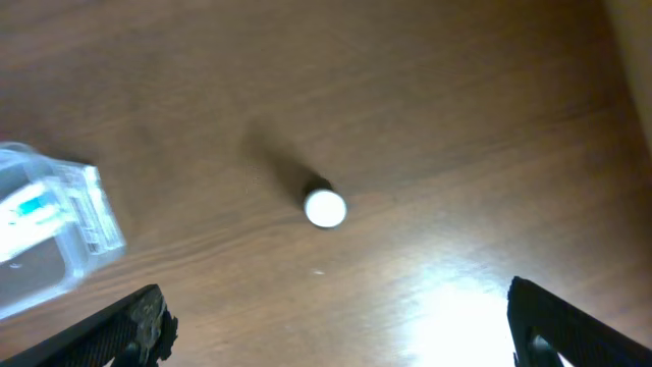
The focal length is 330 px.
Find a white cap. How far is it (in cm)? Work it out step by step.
Position in the image: (324, 205)
Endpoints: (304, 208), (346, 208)
Span in the image = 346 − 304 = 42 px
Physical span ≈ 3.5 cm
Distance from the camera = focal length × physical span ÷ span in the image = 330 × 3.5 ÷ 42 = 27.5 cm
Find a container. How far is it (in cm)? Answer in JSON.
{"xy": [62, 240], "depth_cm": 27.8}
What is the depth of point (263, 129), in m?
0.38
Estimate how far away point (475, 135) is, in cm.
39.3
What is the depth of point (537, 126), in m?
0.40
